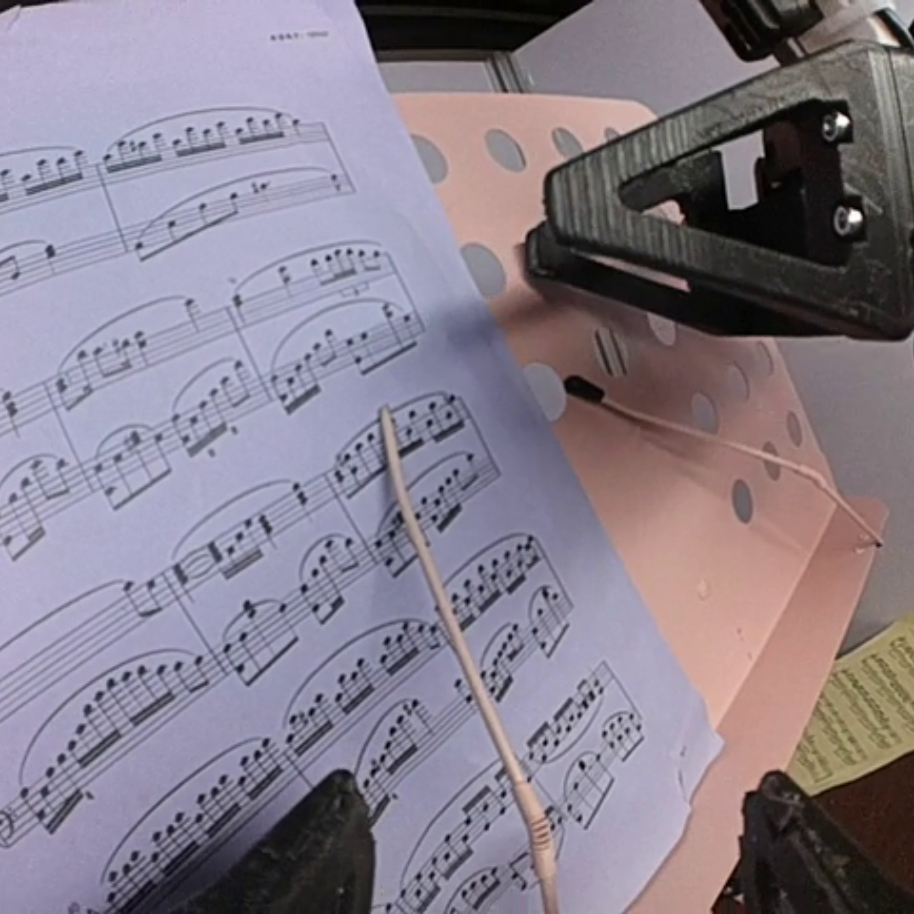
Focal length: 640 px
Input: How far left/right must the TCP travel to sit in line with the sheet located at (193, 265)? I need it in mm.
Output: left 86 mm
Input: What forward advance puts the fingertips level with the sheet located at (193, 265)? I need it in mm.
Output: about 76 mm
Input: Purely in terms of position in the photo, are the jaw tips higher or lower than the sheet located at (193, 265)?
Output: lower
